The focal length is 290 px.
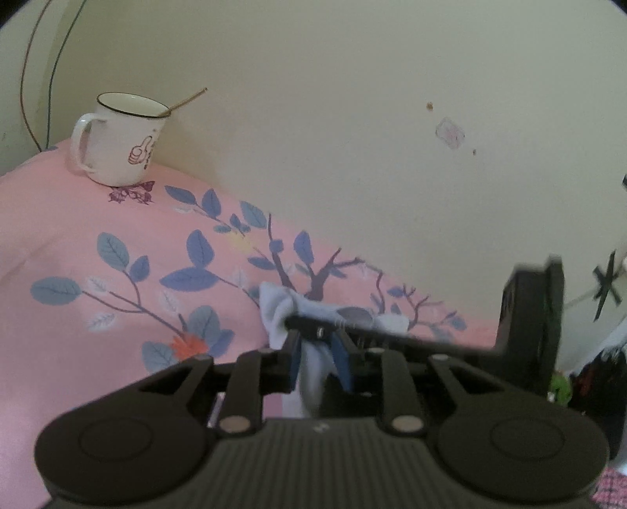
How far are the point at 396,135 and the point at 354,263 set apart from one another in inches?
6.73

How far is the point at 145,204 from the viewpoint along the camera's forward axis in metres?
0.249

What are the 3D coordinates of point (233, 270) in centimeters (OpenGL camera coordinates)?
(-8.0, -0.2, -25.6)

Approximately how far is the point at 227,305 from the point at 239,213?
0.466ft

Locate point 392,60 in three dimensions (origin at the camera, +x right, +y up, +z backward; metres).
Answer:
(0.075, 0.220, -0.243)

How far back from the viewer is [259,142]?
1.000 feet

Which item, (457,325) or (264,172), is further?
(457,325)

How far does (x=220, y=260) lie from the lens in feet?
0.843

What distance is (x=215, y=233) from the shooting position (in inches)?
11.06

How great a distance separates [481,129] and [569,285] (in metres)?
0.351

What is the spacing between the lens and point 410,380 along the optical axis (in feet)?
0.253

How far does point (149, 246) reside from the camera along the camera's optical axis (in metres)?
0.217

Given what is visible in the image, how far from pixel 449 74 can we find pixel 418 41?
50 mm

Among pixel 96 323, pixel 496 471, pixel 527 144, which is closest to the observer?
pixel 496 471

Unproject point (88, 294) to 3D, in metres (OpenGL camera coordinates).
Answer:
(-0.161, -0.019, -0.152)

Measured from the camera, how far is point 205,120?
288mm

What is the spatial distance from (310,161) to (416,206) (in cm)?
14.0

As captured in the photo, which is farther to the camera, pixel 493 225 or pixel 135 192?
pixel 493 225

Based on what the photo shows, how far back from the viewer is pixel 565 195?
0.995 feet

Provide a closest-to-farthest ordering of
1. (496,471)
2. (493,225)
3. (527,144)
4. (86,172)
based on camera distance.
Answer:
(496,471) → (86,172) → (527,144) → (493,225)

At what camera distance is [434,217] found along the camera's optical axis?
34.7cm

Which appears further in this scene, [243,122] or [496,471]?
[243,122]

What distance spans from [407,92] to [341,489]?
1.086ft
